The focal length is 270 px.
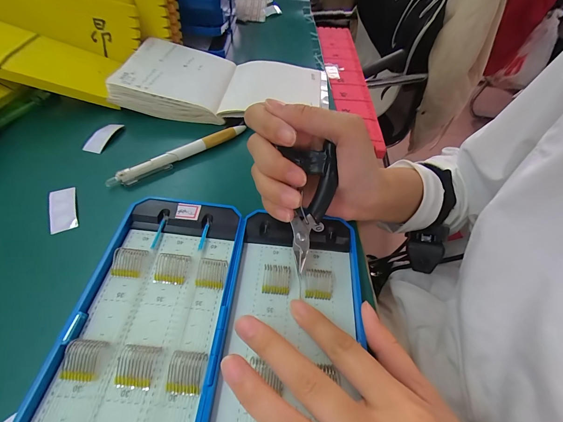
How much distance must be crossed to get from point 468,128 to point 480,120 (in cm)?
9.3

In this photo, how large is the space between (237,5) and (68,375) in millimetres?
629

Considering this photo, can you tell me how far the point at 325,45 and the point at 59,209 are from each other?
1.446 ft

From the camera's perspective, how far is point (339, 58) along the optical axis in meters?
0.419

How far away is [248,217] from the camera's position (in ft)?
0.703

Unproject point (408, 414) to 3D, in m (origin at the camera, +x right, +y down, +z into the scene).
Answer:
(0.053, 0.085, 0.111)

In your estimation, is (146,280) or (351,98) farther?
(351,98)

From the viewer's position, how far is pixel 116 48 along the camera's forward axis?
340mm

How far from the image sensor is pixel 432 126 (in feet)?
2.729

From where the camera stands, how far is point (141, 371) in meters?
0.149

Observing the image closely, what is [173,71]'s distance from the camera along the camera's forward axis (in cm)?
32.7

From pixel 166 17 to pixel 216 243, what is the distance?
0.344 metres

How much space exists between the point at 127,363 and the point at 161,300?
0.124 ft

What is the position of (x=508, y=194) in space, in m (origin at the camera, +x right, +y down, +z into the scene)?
(0.163, -0.012, 0.191)

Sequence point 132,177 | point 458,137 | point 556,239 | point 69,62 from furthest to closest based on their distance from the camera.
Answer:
point 458,137, point 69,62, point 132,177, point 556,239

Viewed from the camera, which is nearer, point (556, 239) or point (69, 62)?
point (556, 239)

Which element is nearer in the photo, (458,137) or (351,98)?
(351,98)

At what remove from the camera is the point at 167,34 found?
36.7 centimetres

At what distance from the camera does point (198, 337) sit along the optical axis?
0.535 ft

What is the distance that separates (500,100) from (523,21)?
1.606ft

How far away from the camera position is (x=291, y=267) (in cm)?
19.7

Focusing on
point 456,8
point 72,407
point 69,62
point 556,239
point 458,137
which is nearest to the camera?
point 72,407

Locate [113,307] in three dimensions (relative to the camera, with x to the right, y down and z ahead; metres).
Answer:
(-0.107, 0.062, 0.169)
